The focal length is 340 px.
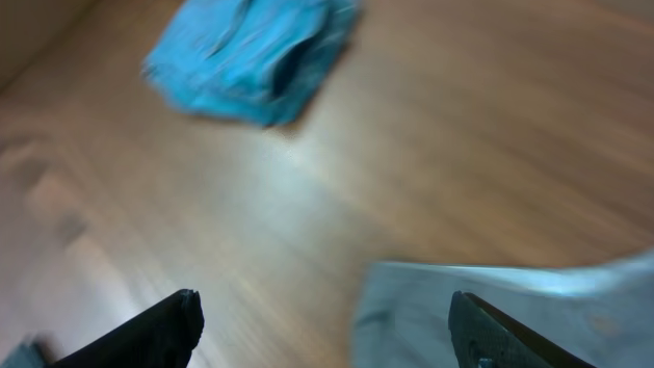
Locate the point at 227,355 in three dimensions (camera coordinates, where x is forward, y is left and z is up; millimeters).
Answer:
(349, 104, -178)

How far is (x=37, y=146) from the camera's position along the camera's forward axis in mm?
495

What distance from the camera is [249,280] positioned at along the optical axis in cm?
37.1

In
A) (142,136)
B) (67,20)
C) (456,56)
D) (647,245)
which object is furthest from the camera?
(67,20)

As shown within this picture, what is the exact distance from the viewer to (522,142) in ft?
1.208

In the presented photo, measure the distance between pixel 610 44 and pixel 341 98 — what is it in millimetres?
317

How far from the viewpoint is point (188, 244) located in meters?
0.398

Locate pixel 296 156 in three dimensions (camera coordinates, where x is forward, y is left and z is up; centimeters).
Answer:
(41.2, 3.7, 3.4)

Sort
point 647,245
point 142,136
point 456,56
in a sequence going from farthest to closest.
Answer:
point 142,136, point 456,56, point 647,245

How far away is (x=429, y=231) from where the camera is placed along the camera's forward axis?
355mm

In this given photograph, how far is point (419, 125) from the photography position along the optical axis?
0.397 meters

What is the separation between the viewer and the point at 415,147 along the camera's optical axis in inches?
15.30

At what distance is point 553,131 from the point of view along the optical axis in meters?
0.366

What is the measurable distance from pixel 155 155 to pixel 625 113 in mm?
559

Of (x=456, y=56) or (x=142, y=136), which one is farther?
(x=142, y=136)

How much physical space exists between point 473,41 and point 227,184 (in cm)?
35.7

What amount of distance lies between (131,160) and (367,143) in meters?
0.319

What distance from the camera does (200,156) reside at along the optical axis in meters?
0.437

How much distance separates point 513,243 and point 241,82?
0.340 m

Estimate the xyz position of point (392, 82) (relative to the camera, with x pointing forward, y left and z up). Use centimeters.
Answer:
(42.3, -8.2, 12.7)

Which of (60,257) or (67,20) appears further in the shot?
(67,20)

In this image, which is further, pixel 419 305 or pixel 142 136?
pixel 142 136

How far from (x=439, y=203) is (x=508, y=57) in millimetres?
204
